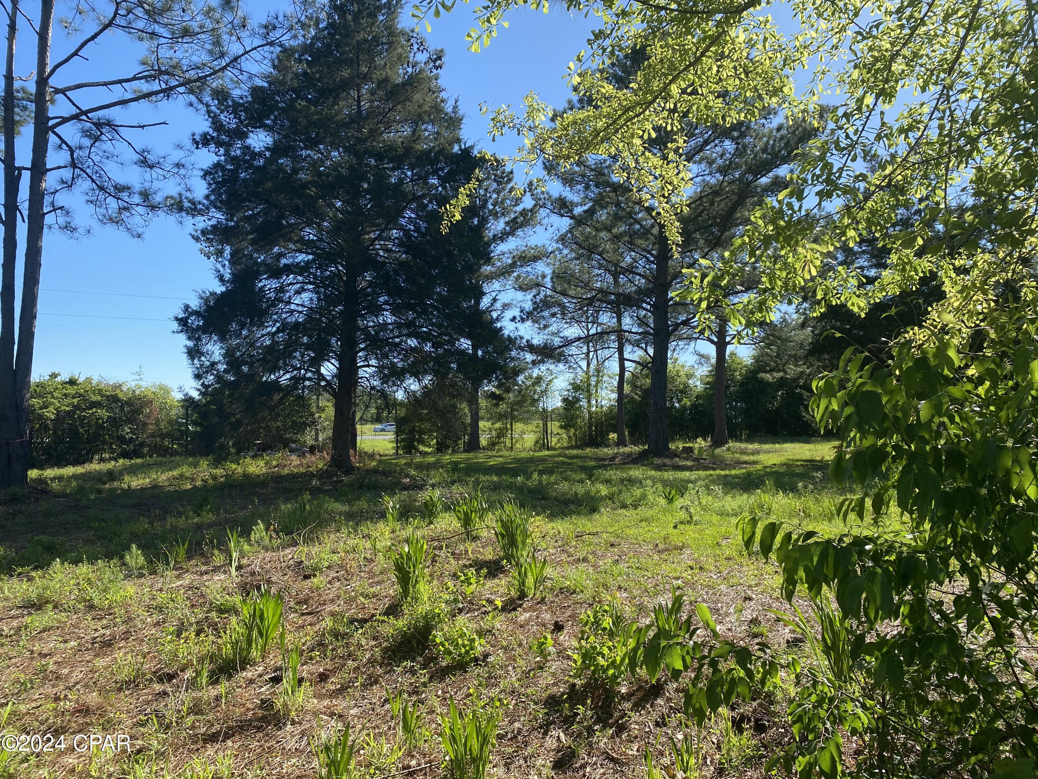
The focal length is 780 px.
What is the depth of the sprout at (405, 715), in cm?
363.0
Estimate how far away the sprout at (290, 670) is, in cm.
385.0
